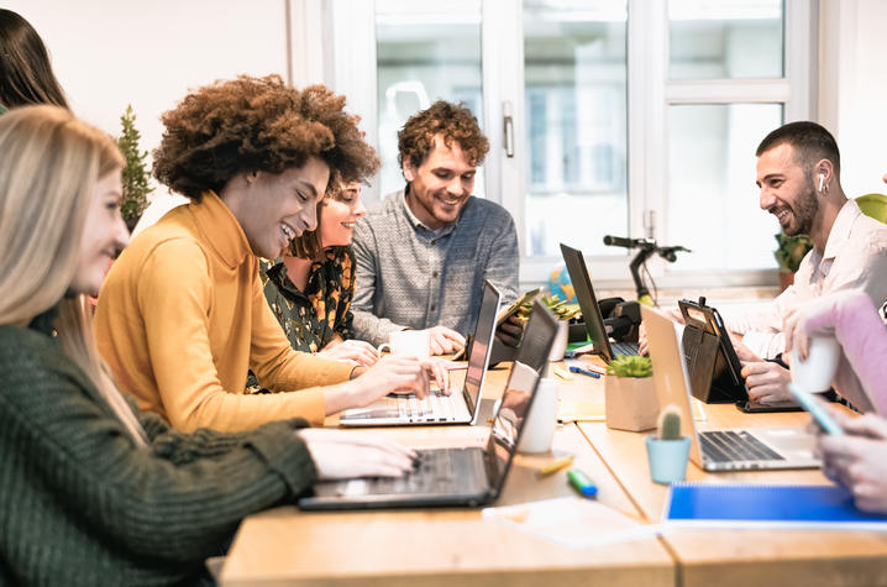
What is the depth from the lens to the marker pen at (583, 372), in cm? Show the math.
Opposite edges: (568, 368), (602, 376)
Physical span across the view ≈ 9.4 cm
Apparent span = √((602 − 568)² + (376 − 368)²) = 35 px
Focal length ≈ 870 px
Distance = focal length × physical span / apparent span = 870 × 9.4 / 35 = 233.7 cm
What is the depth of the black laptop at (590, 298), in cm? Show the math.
Opposite edges: (560, 244), (627, 355)
Physical span across the view ≈ 37.3 cm
Apparent span = √((627 − 560)² + (355 − 244)²) = 130 px
Distance = focal length × physical span / apparent span = 870 × 37.3 / 130 = 249.6 cm
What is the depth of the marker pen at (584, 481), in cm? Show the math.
Opposite edges: (568, 470), (596, 498)
Physical span across the view ≈ 5.8 cm
Apparent span = √((596 − 568)² + (498 − 470)²) = 40 px
Distance = focal length × physical span / apparent span = 870 × 5.8 / 40 = 126.2 cm
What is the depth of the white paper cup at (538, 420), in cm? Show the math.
Opposite edges: (553, 378), (530, 454)
Physical span across the view ≈ 13.8 cm
Apparent span = √((553 − 530)² + (454 − 378)²) = 79 px
Distance = focal length × physical span / apparent span = 870 × 13.8 / 79 = 152.0 cm
